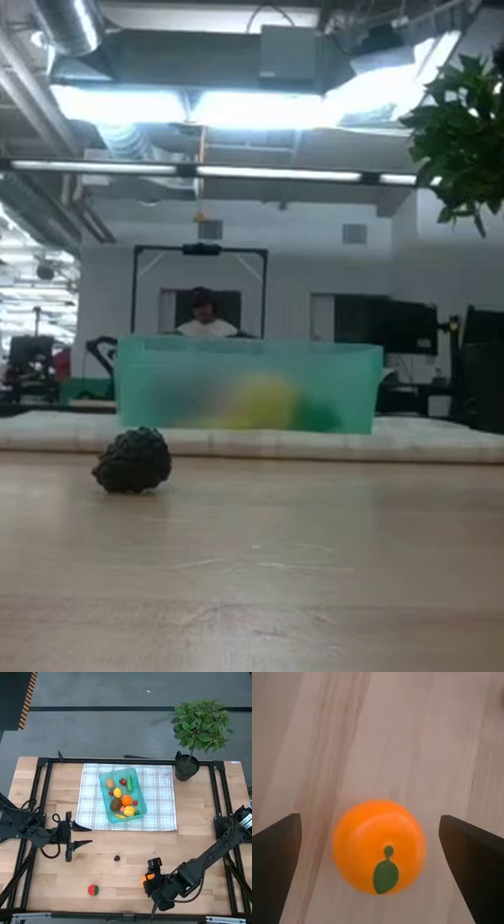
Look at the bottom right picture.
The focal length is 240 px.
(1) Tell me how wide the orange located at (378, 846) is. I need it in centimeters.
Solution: Close to 4.7 centimeters.
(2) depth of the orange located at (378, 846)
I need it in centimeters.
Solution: Somewhere near 11.9 centimeters.
